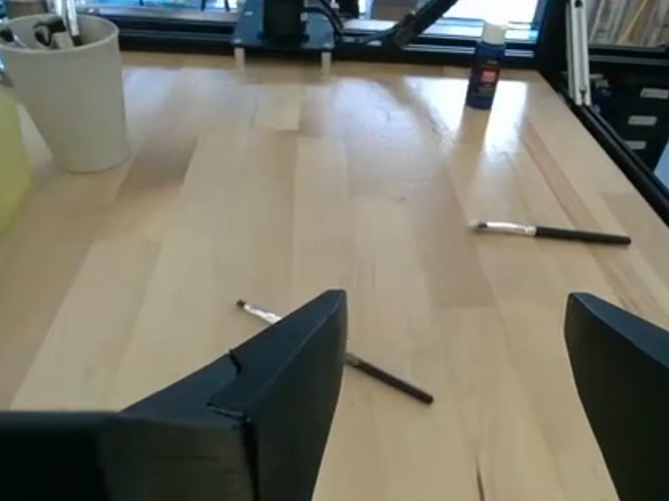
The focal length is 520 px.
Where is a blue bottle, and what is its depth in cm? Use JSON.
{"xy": [489, 51], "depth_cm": 56.7}
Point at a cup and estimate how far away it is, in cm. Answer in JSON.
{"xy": [67, 80], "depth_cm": 37.4}
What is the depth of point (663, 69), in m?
0.74
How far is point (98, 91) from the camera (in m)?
0.39
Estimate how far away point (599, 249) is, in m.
0.42
